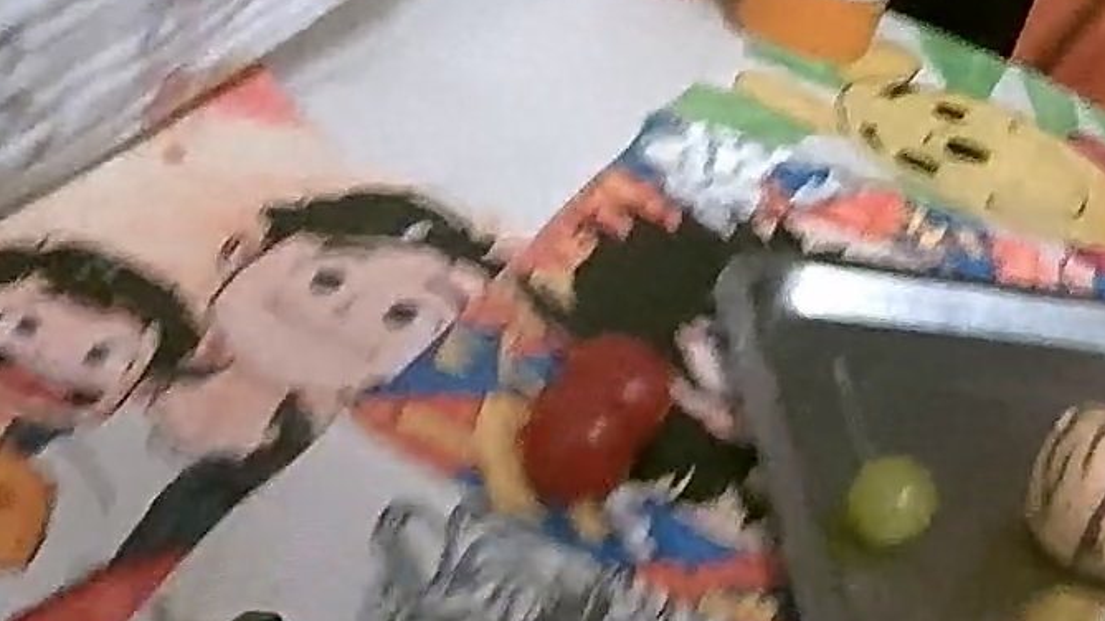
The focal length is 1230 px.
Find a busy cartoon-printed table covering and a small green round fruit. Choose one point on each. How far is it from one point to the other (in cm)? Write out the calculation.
Busy cartoon-printed table covering: pixel (55, 405), depth ≈ 29.4 cm
Small green round fruit: pixel (889, 501), depth ≈ 34.4 cm
Gap across the image ≈ 22.7 cm
Depth gap = 34.4 - 29.4 = 5.0 cm
Straight-line distance = sqrt(gap across the image^2 + depth gap^2) = sqrt(22.7^2 + 5.0^2) = 23.2 cm
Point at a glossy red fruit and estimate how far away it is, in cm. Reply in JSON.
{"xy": [592, 430], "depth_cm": 31.7}
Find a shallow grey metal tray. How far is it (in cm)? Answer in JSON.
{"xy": [856, 339], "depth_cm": 43.7}
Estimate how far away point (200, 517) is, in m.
0.281
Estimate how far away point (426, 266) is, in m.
0.399
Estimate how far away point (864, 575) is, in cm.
33.8
